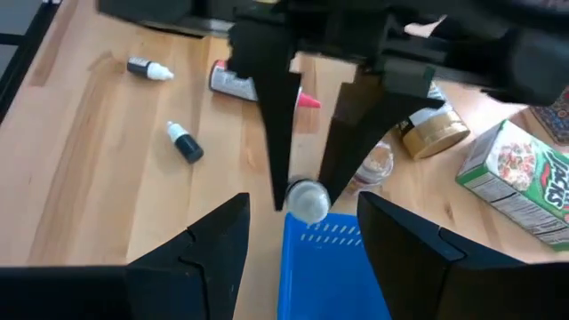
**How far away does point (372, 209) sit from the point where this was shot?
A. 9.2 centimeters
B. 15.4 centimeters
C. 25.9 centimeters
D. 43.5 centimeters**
A. 9.2 centimeters

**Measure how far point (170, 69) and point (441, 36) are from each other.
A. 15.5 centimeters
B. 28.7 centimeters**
B. 28.7 centimeters

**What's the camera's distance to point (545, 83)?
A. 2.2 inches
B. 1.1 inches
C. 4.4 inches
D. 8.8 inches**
C. 4.4 inches

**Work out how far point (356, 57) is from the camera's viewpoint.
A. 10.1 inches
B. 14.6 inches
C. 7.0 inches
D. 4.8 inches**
D. 4.8 inches

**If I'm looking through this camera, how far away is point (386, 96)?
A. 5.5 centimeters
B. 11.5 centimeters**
B. 11.5 centimeters

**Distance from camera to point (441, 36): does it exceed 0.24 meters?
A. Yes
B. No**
B. No

